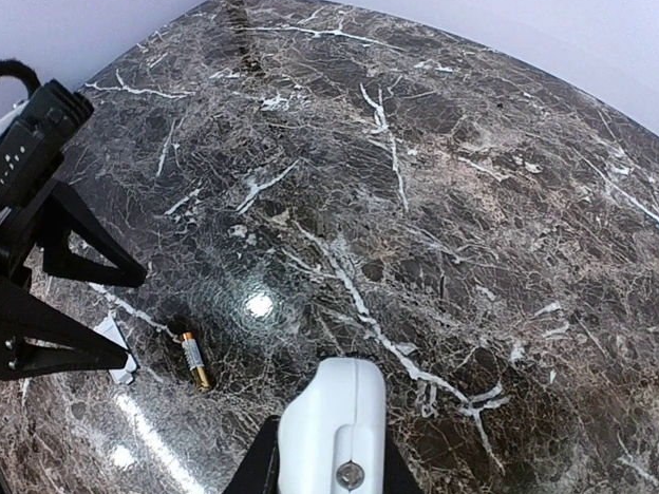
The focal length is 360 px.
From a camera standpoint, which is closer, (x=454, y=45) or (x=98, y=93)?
(x=454, y=45)

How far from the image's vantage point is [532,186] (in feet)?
0.886

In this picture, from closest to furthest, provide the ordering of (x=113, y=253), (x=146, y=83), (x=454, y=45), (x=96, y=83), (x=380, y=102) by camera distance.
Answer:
(x=113, y=253) < (x=380, y=102) < (x=454, y=45) < (x=146, y=83) < (x=96, y=83)

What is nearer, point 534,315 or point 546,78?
point 534,315

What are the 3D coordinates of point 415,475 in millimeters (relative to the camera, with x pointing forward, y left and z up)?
(62, -18, -46)

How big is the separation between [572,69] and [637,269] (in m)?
0.274

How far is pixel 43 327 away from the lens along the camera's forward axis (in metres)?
0.126

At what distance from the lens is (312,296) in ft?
0.814

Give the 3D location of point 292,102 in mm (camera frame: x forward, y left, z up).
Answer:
(355, 39, 150)

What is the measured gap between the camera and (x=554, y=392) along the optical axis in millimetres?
192

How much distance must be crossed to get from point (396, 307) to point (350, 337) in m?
0.037

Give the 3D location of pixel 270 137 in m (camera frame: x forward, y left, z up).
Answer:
(0.332, 0.056, 0.104)

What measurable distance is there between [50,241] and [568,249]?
0.361m

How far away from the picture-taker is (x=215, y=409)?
0.215 m

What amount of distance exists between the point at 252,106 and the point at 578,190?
331 millimetres

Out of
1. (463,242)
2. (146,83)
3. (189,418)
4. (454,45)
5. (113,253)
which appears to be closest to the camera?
(113,253)

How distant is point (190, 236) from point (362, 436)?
0.852ft

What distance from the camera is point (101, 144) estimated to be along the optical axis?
1.239 feet

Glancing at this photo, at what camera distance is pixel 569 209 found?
0.255m

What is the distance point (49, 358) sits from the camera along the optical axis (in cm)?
14.6

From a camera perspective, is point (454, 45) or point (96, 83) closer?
point (454, 45)

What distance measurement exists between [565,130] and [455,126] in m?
0.120

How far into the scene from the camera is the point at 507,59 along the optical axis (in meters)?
0.363
